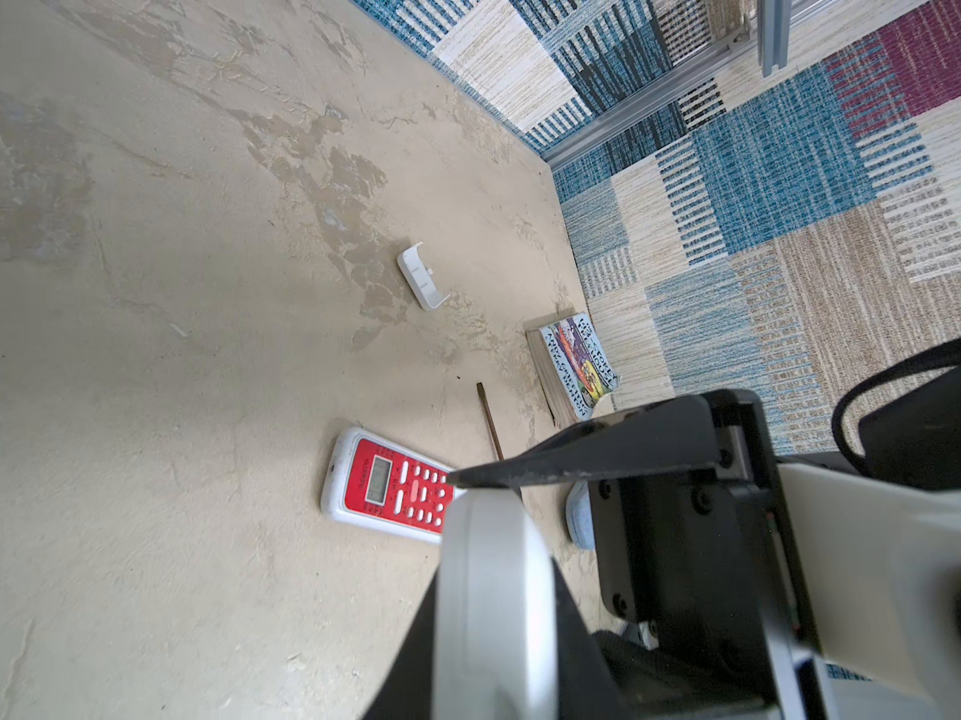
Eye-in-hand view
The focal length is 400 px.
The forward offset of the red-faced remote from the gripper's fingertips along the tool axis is 15 cm.
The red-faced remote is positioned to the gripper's left.
